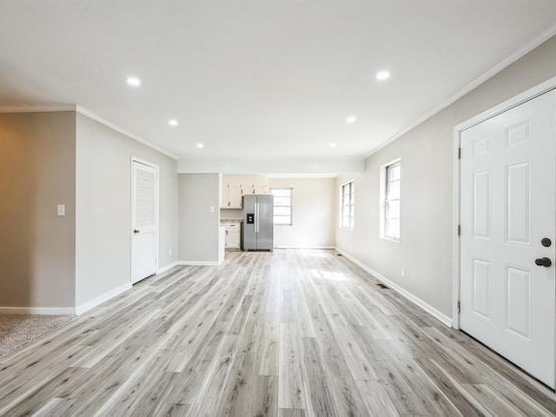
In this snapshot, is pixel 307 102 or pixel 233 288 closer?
pixel 307 102

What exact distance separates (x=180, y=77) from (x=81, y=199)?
1.97m

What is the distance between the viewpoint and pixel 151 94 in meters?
2.68

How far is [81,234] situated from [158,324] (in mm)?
1434

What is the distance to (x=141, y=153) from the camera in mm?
4454

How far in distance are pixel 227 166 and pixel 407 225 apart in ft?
12.6

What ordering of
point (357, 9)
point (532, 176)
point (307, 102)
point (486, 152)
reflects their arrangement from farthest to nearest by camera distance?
point (307, 102), point (486, 152), point (532, 176), point (357, 9)

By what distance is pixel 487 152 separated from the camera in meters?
2.44

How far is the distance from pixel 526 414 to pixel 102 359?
2970 mm

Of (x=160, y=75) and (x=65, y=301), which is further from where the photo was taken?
(x=65, y=301)

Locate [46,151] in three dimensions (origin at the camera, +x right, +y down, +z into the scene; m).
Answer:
(-2.71, -0.67, 2.99)

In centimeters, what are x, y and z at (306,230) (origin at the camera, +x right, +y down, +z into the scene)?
(96, 75, 908)

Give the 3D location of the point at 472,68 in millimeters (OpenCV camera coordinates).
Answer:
(1622, -1177, 2284)

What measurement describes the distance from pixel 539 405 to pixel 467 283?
1.10 meters

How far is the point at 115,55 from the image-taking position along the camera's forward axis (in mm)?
1989

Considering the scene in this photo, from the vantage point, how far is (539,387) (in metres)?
1.90

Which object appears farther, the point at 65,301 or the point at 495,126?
the point at 65,301

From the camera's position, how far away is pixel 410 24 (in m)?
1.73

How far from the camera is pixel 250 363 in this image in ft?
6.94

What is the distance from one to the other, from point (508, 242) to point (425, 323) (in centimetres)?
127

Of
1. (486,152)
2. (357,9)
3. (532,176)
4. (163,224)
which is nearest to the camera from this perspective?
(357,9)

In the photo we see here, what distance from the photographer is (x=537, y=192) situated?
6.47ft

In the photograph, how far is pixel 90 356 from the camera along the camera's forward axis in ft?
7.08
